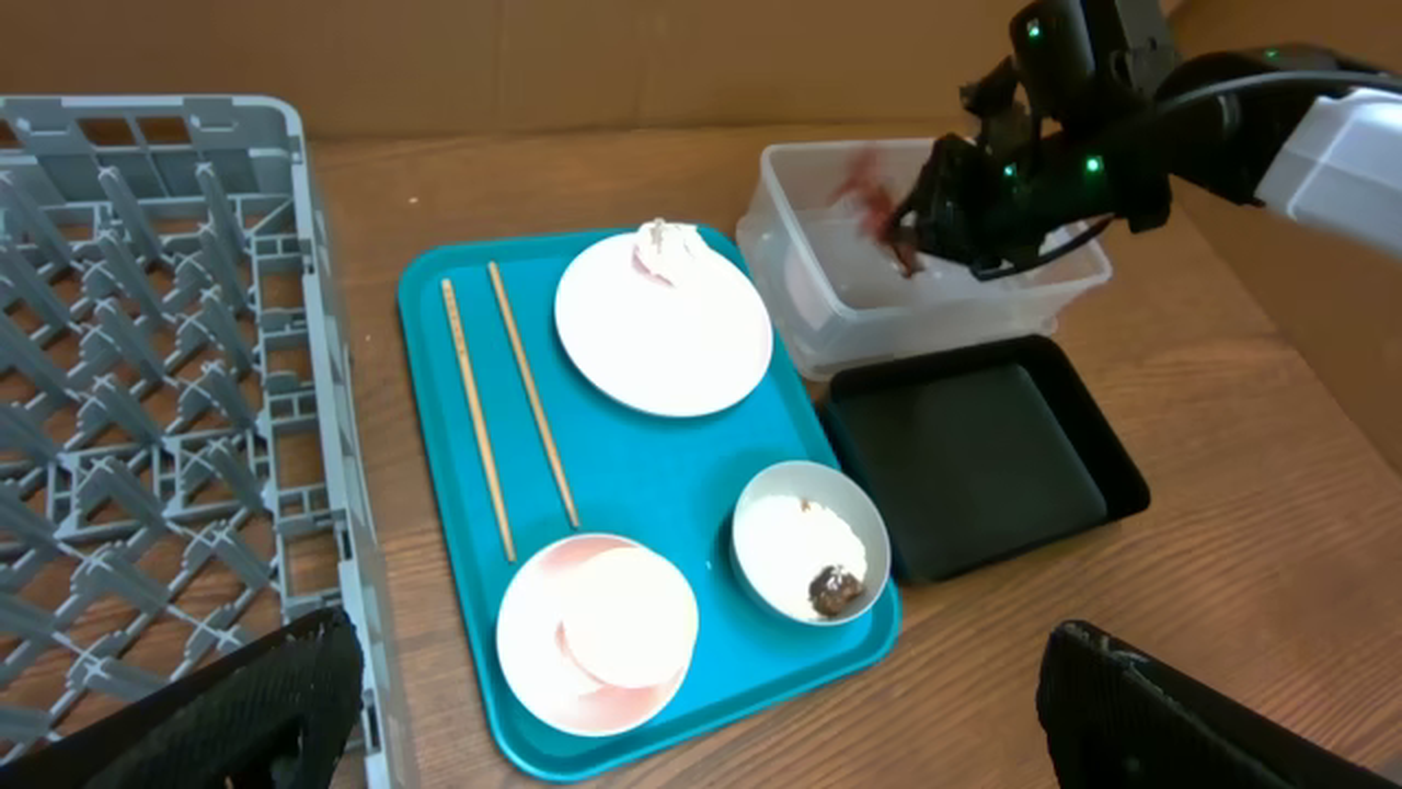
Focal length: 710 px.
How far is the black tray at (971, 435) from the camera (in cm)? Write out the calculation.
Real size ≈ 18.7 cm
Edge pixels: (950, 351), (1019, 552)
Size in pixels = sqrt((1019 - 950)^2 + (552 - 351)^2) = 213 px
Depth = focal length * real size / size in pixels = 710 * 18.7 / 213 = 62.3 cm
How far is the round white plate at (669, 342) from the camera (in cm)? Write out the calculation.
Real size ≈ 18.6 cm
Edge pixels: (554, 306), (771, 349)
Size in pixels = sqrt((771 - 554)^2 + (349 - 306)^2) = 221 px
Depth = focal length * real size / size in pixels = 710 * 18.6 / 221 = 59.8 cm
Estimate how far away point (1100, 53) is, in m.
0.385
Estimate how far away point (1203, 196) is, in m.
0.921
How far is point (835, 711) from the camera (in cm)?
49.6
